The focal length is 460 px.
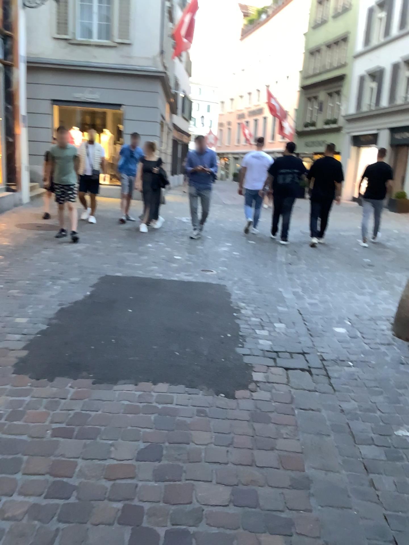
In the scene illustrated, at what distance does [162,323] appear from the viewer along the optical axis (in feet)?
11.4

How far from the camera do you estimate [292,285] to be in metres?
4.85

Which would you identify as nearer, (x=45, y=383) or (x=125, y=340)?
(x=45, y=383)

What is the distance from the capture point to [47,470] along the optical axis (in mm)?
1803

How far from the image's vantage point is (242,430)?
7.15ft

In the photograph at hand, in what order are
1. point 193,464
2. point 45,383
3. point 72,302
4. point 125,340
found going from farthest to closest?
point 72,302
point 125,340
point 45,383
point 193,464

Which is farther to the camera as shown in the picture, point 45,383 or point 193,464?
point 45,383

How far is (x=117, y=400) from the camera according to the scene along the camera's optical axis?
2.35 metres

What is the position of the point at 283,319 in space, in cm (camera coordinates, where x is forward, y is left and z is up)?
(380, -66, -44)

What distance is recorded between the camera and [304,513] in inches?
67.0

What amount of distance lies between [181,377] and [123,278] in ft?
6.93

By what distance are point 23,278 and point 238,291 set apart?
2.09m

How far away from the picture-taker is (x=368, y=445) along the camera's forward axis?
2.16 m

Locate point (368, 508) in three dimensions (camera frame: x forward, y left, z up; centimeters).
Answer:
(175, -64, -93)

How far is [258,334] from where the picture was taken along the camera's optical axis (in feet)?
11.3

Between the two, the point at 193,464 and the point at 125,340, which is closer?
the point at 193,464

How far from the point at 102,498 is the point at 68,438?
0.41 m

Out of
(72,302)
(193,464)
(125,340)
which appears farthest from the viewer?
(72,302)

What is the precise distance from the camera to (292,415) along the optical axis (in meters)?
2.36

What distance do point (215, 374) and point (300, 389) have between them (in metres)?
0.50

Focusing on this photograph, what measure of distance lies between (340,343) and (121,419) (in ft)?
6.05

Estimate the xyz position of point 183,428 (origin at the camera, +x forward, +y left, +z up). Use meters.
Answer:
(2.15, 0.10, -0.76)

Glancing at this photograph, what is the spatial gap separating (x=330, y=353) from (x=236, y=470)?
1.50m
